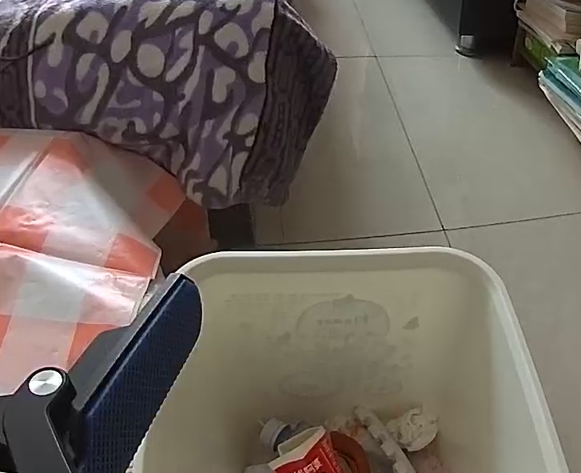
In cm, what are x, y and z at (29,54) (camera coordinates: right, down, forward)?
(-30.4, -18.0, 47.0)

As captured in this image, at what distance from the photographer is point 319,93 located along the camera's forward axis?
53.8 centimetres

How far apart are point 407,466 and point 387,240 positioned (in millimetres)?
363

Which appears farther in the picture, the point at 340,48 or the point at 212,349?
the point at 340,48

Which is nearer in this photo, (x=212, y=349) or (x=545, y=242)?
(x=212, y=349)

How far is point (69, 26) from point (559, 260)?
703 mm

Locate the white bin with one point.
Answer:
(532,421)

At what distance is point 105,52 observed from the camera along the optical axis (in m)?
0.466

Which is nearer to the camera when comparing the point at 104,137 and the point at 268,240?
the point at 104,137

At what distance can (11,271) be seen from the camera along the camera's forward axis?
1.067 ft

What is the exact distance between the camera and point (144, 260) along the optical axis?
374mm

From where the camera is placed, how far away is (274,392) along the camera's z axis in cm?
44.7

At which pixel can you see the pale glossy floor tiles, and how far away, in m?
(404,101), 0.957 m

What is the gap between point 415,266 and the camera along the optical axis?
13.01 inches

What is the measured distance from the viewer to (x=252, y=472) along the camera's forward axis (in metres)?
0.406

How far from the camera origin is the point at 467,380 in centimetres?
34.9

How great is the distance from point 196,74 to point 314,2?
3.636 feet

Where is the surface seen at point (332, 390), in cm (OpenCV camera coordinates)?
(3.3, 14.4, 44.6)

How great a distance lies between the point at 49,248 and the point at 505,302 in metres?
0.331
